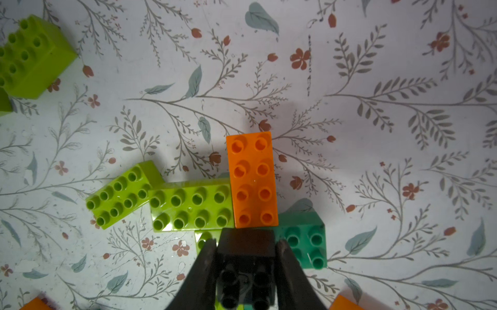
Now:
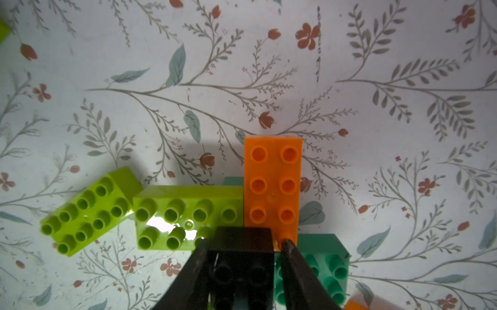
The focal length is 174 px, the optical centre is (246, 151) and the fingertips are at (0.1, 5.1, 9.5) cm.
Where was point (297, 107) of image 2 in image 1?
[291, 116]
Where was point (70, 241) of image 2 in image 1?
[105, 216]
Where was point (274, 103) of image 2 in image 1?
[271, 113]
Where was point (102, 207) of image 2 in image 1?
[132, 191]
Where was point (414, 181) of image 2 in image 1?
[398, 186]
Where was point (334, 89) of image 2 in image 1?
[322, 102]
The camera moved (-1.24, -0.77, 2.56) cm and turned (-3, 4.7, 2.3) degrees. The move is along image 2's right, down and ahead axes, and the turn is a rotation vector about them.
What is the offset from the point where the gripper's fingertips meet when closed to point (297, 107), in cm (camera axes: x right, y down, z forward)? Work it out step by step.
Match in image 1: (291, 116)
Lens distortion: small
Corrected for the turn = (291, 116) rotated by (3, -4.7, -2.3) degrees = (275, 106)
Shift in x = 275 - 297 = -22 px
Pixels from centre = 275 - 246 = 29 px
Depth = (focal length × move right - pixels from centre × move ahead) / shift = (174 × (-1.24) - 29 × 2.56) / (-22) = (-215.76 - 74.24) / (-22) = -290 / (-22) = 13.2 cm
Right of the camera = (x - centre x) × depth / focal length = (297 - 246) × 13.2 / 174 = 3.9 cm
Down from the camera = (y - centre y) × depth / focal length = (107 - 151) × 13.2 / 174 = -3.3 cm
From the fingertips = (right, down, depth) - fingertips = (3.9, -3.3, 13.2) - (0.1, 5.1, 9.5) = (3.8, -8.4, 3.7) cm
Between the fingers? no
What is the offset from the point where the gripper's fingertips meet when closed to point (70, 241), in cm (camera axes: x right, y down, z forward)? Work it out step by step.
Match in image 1: (105, 216)
Lens distortion: small
Corrected for the turn = (105, 216) rotated by (3, -4.7, -2.3) degrees = (86, 216)
Shift in y = 216 - 241 = -25 px
Pixels from centre = 216 - 151 = 65 px
Depth = (focal length × move down - pixels from centre × move ahead) / shift = (174 × (-0.77) - 65 × 2.56) / (-25) = (-133.98 - 166.4) / (-25) = -300.38 / (-25) = 12.0 cm
Right of the camera ≈ -12.2 cm
Down from the camera ≈ 5.8 cm
From the fingertips = (right, down, depth) - fingertips = (-12.2, 5.8, 12.0) - (0.1, 5.1, 9.5) = (-12.3, 0.7, 2.5) cm
Between the fingers? no
